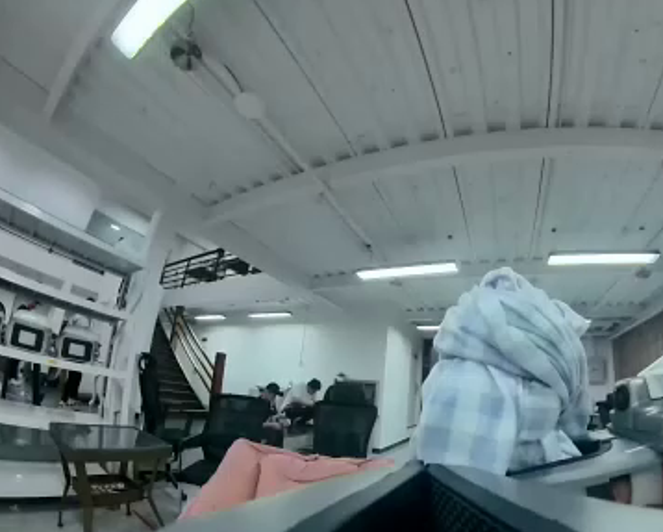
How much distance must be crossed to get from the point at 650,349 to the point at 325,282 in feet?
19.742

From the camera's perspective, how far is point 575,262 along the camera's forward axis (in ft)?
7.519

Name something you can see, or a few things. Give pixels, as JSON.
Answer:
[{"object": "cloth", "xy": [500, 371]}]

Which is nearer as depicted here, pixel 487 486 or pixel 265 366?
pixel 487 486

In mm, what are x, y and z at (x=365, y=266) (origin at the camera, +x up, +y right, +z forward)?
(7, 503, 4254)

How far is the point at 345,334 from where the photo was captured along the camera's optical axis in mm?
5080

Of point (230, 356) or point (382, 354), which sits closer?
point (382, 354)

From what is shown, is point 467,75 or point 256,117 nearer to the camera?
point 467,75

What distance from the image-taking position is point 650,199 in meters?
1.582

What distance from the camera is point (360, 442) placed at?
6.266ft

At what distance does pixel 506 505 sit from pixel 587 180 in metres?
2.883

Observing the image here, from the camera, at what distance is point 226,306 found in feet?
20.991

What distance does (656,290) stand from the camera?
2.594 metres

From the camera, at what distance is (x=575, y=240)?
2.503m

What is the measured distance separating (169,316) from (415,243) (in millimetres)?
6256

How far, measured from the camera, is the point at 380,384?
4.396 meters

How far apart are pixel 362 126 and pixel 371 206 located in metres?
0.983

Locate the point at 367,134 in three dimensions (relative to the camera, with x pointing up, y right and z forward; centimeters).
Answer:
(103.8, 23.8, 219.7)
